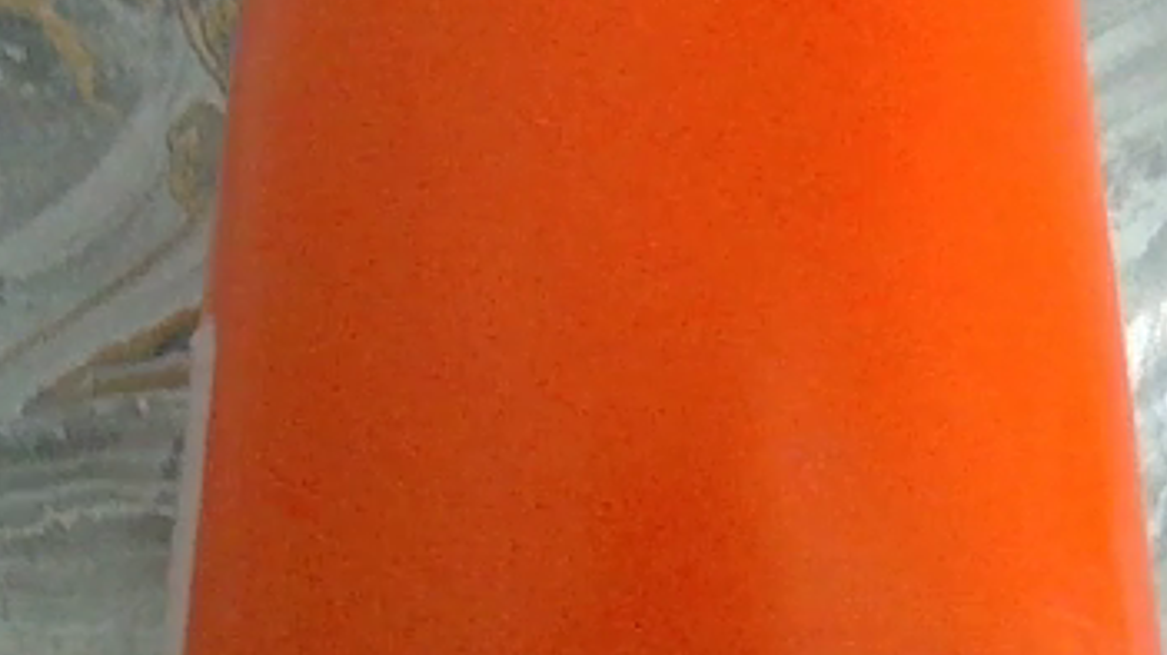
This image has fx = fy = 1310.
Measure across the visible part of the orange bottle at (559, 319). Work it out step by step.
Real span ≈ 4.9 cm
Endpoints: (211, 319), (1118, 319)
Apparent span = 1118 − 211 = 907 px
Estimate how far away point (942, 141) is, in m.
0.07
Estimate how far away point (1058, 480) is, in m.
0.06
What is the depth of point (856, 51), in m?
0.06
